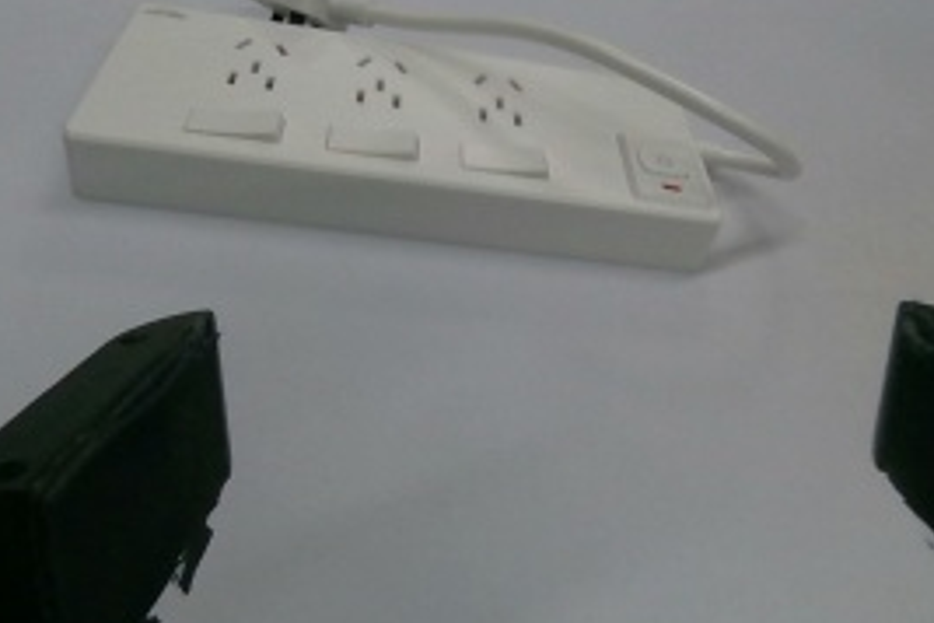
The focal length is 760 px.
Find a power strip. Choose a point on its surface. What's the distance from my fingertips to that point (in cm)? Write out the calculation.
Where the fingertips would meet: pixel (537, 348), depth ~ 11.4 cm
Power strip: pixel (246, 117), depth ~ 24.5 cm
Forward = object depth - fingertip depth = 24.5 - 11.4 = 13.1 cm
Right of the fingertips ~ -8.3 cm
Down from the fingertips ~ -6.6 cm
Total distance = sqrt(forward**2 + right**2 + down**2) = sqrt(13.1**2 + (-8.3)**2 + (-6.6)**2) = 16.9 cm
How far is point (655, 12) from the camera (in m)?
0.421
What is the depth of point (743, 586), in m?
0.193
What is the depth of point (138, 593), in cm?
7.2
